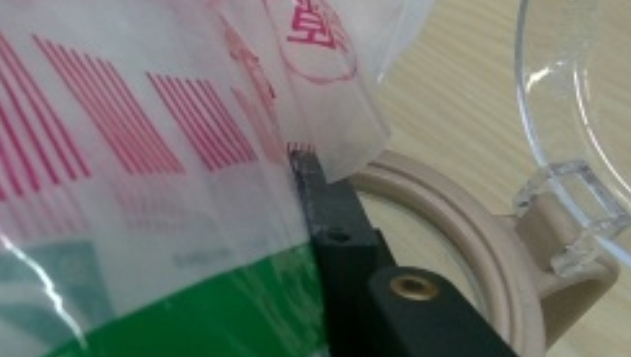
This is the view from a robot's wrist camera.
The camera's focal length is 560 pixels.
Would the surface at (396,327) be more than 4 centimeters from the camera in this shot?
yes
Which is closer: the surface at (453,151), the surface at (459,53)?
the surface at (453,151)
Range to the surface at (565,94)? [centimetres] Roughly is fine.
approx. 12 centimeters
